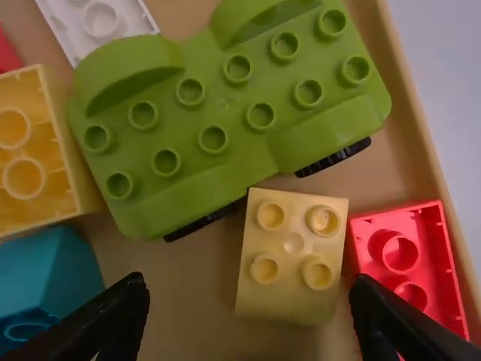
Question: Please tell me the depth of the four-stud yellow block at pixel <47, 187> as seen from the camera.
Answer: 91 mm.

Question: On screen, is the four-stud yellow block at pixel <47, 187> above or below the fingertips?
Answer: Above.

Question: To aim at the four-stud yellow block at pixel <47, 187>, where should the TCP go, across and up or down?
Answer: Left 63 mm, then up 31 mm.

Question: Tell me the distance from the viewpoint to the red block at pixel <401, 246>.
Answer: 102 mm.

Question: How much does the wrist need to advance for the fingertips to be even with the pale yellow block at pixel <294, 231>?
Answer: 6 mm.

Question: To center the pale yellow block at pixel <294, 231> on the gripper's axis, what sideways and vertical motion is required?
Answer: Right 15 mm, then up 18 mm.

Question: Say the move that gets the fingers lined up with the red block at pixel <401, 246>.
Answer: Right 54 mm, then up 8 mm.

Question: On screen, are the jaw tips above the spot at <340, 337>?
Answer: Yes.

